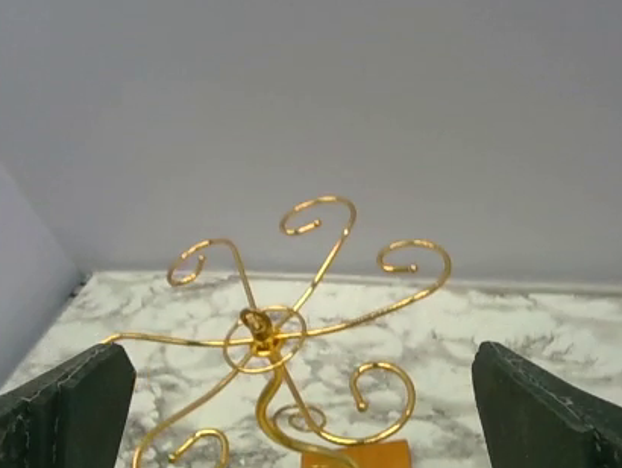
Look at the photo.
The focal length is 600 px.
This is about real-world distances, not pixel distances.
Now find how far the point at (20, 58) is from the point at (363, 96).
The distance is about 48.0 cm.

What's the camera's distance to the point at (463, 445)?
Maybe 63.0 cm.

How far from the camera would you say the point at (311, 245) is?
89.1 cm.

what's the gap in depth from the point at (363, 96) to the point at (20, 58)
About 13.0 cm further away.

